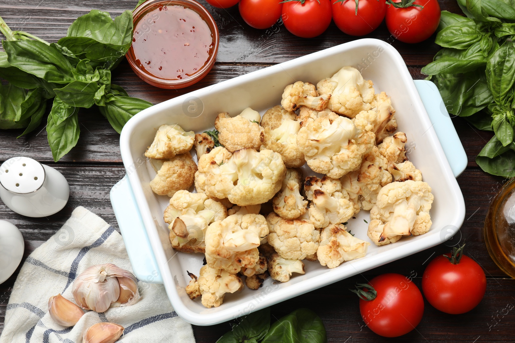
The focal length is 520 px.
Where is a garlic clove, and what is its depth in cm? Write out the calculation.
Position in the image: (64, 311)
Opposite edges: (48, 300), (78, 321)
Span in the image = √((78 - 48)² + (321 - 300)²) = 37 px
Real span ≈ 3.1 cm
Distance from the camera = focal length × real span / span in the image = 520 × 3.1 / 37 = 43.6 cm
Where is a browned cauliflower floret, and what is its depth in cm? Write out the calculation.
Position in the image: (244, 177)
Opposite edges: (197, 182), (285, 172)
Span in the image = √((285 - 197)² + (182 - 172)²) = 89 px
Real span ≈ 6.5 cm
Distance from the camera = focal length × real span / span in the image = 520 × 6.5 / 89 = 38.0 cm
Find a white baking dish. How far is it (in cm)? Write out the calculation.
Position in the image: (263, 97)
Opposite edges: (121, 229), (448, 118)
Span in the image = √((448 - 121)² + (229 - 118)²) = 345 px
Real span ≈ 26.8 cm
Distance from the camera = focal length × real span / span in the image = 520 × 26.8 / 345 = 40.4 cm
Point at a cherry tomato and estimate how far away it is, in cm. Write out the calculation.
Position in the image: (454, 283)
Opposite edges: (422, 277), (485, 288)
Span in the image = √((485 - 422)² + (288 - 277)²) = 64 px
Real span ≈ 5.3 cm
Distance from the camera = focal length × real span / span in the image = 520 × 5.3 / 64 = 43.1 cm
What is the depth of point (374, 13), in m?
0.438
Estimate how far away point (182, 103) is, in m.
0.392
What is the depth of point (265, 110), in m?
0.436
